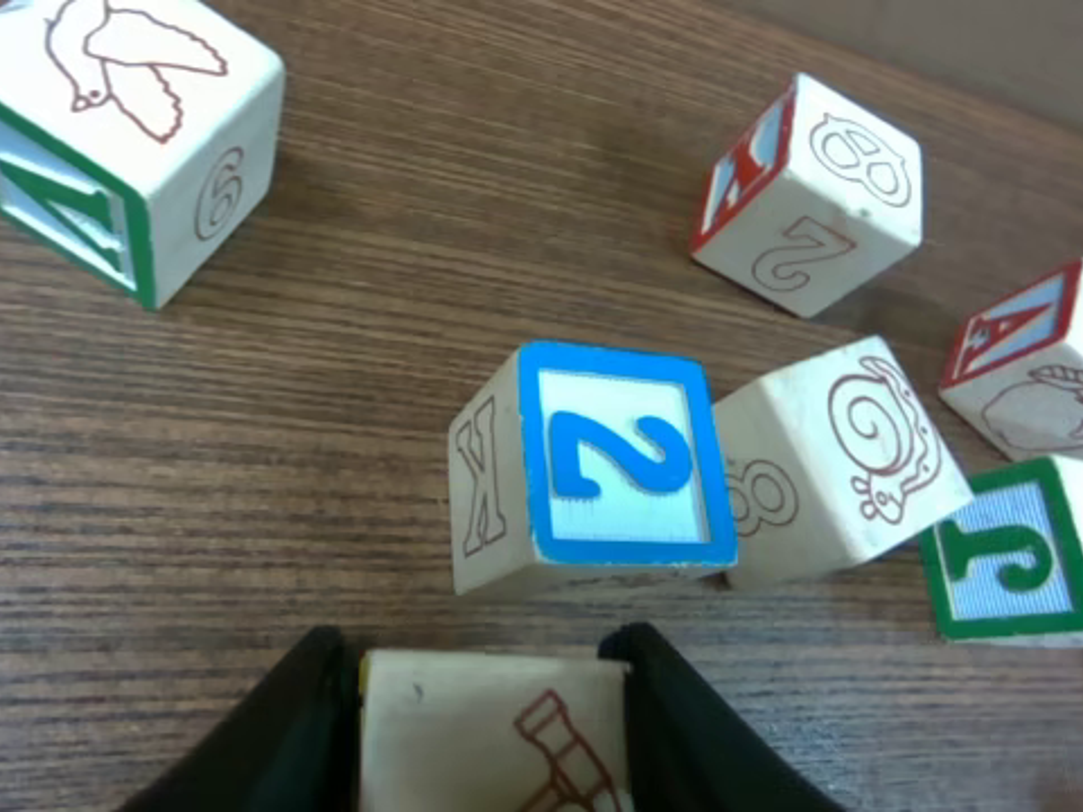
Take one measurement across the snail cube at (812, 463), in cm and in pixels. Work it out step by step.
Real size ~ 3.2 cm
Opposite edges: (767, 373), (862, 563)
Size in pixels = sqrt((862 - 767)**2 + (563 - 373)**2) = 212 px
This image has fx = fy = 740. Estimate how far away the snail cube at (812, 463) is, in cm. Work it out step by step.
Depth = focal length * real size / size in pixels = 740 * 3.2 / 212 = 11.2 cm
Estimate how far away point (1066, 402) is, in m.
0.151
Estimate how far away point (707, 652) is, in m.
0.128
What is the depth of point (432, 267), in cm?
13.9
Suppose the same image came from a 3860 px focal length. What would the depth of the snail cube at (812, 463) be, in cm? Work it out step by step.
Depth = focal length * real size / size in pixels = 3860 * 3.2 / 212 = 58.3 cm
